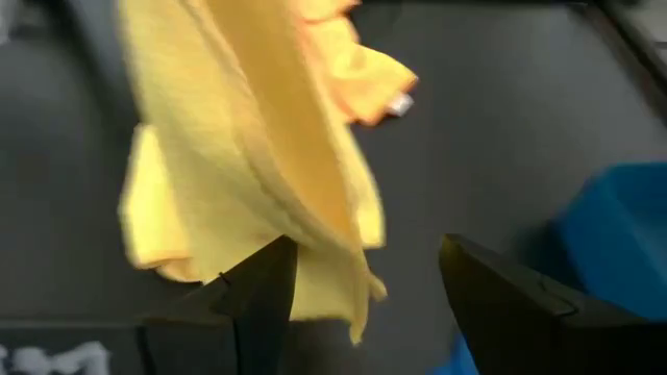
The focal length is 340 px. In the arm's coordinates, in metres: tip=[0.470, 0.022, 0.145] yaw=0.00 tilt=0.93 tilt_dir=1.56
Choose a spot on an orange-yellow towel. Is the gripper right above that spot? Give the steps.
Orange-yellow towel: pixel (367, 79)
Spot straight below the gripper: (346, 331)
Error right in the picture: about 0.021 m
Error up in the picture: about 0.221 m
Picture right, in the arm's axes = (cos(yaw), sin(yaw)) = (cos(0.00), sin(0.00)) = (1.000, 0.000)
Picture up, in the arm's axes = (-sin(yaw), cos(yaw)) = (0.000, 1.000)
Move = error right * picture right + error up * picture up = 0.021 * (1.000, 0.000) + 0.221 * (0.000, 1.000) = (0.021, 0.221) m
Target = tip + move = (0.470, 0.022) + (0.021, 0.221) = (0.491, 0.243) m
Distance to move = sqrt(0.021^2 + 0.221^2) = 0.222 m
Lined up (within 0.02 m)? 0.222 >= 0.02, so no
